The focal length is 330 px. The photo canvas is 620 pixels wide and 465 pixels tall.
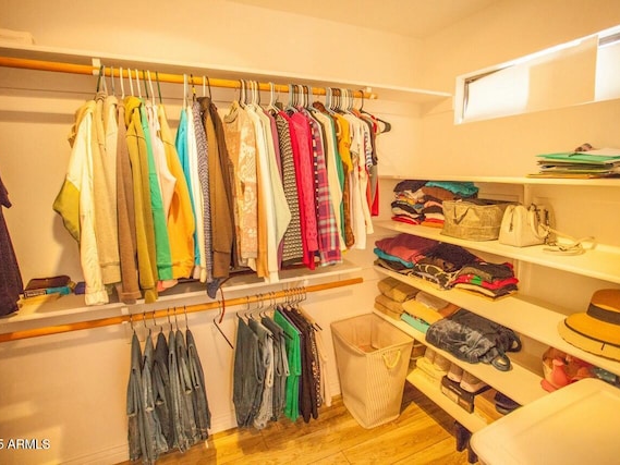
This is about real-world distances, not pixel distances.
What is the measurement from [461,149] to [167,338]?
6.90ft

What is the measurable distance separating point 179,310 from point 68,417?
80 cm

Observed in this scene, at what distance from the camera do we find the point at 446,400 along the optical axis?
1917 mm

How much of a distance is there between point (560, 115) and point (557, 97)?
0.48 feet

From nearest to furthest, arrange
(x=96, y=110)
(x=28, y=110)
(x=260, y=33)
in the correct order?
(x=96, y=110) → (x=28, y=110) → (x=260, y=33)

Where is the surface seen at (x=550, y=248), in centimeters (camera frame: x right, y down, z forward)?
(113, 8, 153)

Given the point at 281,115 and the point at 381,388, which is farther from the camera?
the point at 381,388

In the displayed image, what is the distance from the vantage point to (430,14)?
6.40ft

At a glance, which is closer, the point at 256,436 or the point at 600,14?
the point at 600,14

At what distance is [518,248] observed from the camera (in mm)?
1554

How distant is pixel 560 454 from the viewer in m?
0.92

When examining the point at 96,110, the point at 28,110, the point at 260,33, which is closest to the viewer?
the point at 96,110

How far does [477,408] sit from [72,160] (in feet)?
7.25

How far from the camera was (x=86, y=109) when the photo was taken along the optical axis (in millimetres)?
1311

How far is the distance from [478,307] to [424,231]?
1.73ft

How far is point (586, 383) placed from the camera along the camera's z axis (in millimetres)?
1210

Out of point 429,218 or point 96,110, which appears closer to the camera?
point 96,110

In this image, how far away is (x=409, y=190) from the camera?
2.20 meters

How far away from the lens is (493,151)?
1.91 m

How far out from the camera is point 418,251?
2.14 meters

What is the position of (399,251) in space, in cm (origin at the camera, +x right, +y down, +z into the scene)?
(60, 12, 220)

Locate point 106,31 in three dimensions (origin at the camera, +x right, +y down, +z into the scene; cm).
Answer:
(-96, -95, 161)

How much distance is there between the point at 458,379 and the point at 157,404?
1.60 metres
